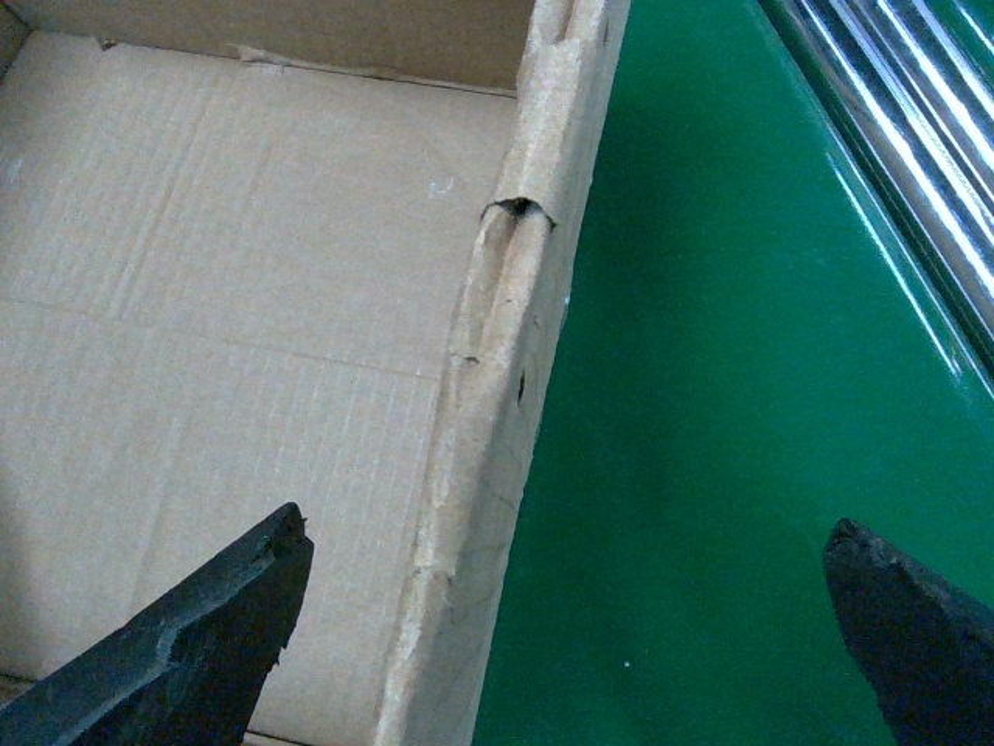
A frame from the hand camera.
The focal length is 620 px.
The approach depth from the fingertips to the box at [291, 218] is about 8 in.
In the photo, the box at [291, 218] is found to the left of the gripper.
